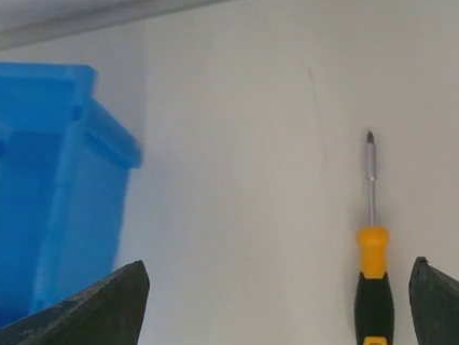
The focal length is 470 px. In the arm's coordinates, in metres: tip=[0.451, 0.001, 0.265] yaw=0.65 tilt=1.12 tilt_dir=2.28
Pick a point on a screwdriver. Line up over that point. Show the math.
Screwdriver: at (373, 288)
Where the gripper would land: (313, 309)
Offset right in the picture ≈ 0.048 m
Offset up in the picture ≈ 0.015 m
Picture right, in the arm's axes = (cos(yaw), sin(yaw)) = (cos(0.65), sin(0.65)) = (0.796, 0.605)
Picture up, in the arm's axes = (-sin(yaw), cos(yaw)) = (-0.605, 0.796)
Move = offset right · picture right + offset up · picture up = 0.048 · (0.796, 0.605) + 0.015 · (-0.605, 0.796) = (0.029, 0.041) m
New position = tip + move = (0.451, 0.001) + (0.029, 0.041) = (0.480, 0.042) m
Distance to move = √(0.029² + 0.041²) = 0.050 m
Already lined up (within 0.02 m)? 0.050 ≥ 0.02, so no
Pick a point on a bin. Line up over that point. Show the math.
Bin: at (74, 206)
Where the gripper would land: (313, 309)
Offset right in the picture ≈ -0.165 m
Offset up in the picture ≈ 0.069 m
Picture right, in the arm's axes = (cos(yaw), sin(yaw)) = (cos(0.65), sin(0.65)) = (0.796, 0.605)
Picture up, in the arm's axes = (-sin(yaw), cos(yaw)) = (-0.605, 0.796)
Move = offset right · picture right + offset up · picture up = -0.165 · (0.796, 0.605) + 0.069 · (-0.605, 0.796) = (-0.173, -0.045) m
New position = tip + move = (0.451, 0.001) + (-0.173, -0.045) = (0.278, -0.044) m
Distance to move = √((-0.173)² + (-0.045)²) = 0.179 m
Already lined up (within 0.02 m)? 0.179 ≥ 0.02, so no
